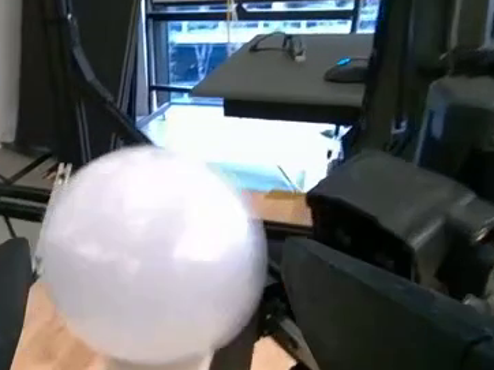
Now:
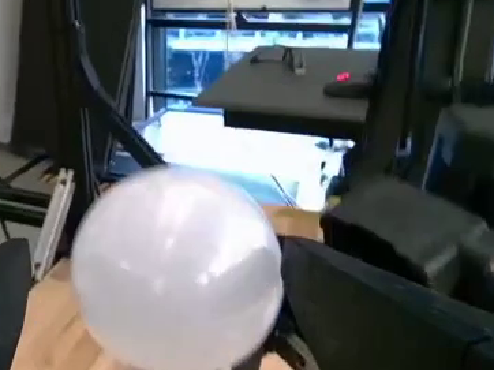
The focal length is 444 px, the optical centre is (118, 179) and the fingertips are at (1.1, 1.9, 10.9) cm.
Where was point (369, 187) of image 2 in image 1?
[356, 163]
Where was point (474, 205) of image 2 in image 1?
[463, 177]
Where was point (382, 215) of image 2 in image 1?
[368, 189]
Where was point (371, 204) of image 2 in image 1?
[357, 178]
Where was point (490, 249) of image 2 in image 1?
[477, 218]
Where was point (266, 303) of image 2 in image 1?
[246, 283]
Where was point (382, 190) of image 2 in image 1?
[370, 165]
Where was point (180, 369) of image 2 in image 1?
[159, 355]
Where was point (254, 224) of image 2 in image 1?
[230, 201]
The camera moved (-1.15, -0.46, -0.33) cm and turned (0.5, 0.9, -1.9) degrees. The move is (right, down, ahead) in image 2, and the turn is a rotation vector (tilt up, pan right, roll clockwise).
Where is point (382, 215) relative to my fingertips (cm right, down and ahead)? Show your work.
Match in image 1: (368, 189)
Lens distortion: small
Corrected for the turn = (368, 189) rotated by (-0.5, -0.9, 1.9) degrees = (358, 201)
Shift in x = 358 − 382 = -24 px
Pixels from centre = 358 − 118 = 240 px
Depth = (focal length × move right − pixels from centre × move ahead) / shift = (444 × (-1.15) − 240 × (-0.33)) / (-24) = (-510.6 − (-79.2)) / (-24) = -431.4 / (-24) = 18.0 cm
Right of the camera = (x − centre x) × depth / focal length = (382 − 118) × 18.0 / 444 = 10.7 cm
Down from the camera = (y − centre y) × depth / focal length = (215 − 179) × 18.0 / 444 = 1.5 cm
From the fingertips = (right, down, depth) − fingertips = (10.7, 1.5, 18.0) − (1.1, 1.9, 10.9) = (9.6, -0.4, 7.1) cm
Between the fingers? no
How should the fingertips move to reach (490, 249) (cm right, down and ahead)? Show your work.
Match in image 1: (477, 218)
Lens distortion: small
Corrected for the turn = (477, 218) rotated by (-0.5, -0.9, 1.9) degrees = (464, 233)
Shift in x = 464 − 490 = -26 px
Pixels from centre = 464 − 118 = 346 px
Depth = (focal length × move right − pixels from centre × move ahead) / shift = (444 × (-1.15) − 346 × (-0.33)) / (-26) = (-510.6 − (-114.18)) / (-26) = -396.42 / (-26) = 15.2 cm
Right of the camera ≈ 12.9 cm
Down from the camera ≈ 2.4 cm
From the fingertips = (right, down, depth) − fingertips = (12.9, 2.4, 15.2) − (1.1, 1.9, 10.9) = (11.8, 0.5, 4.3) cm
Between the fingers? no
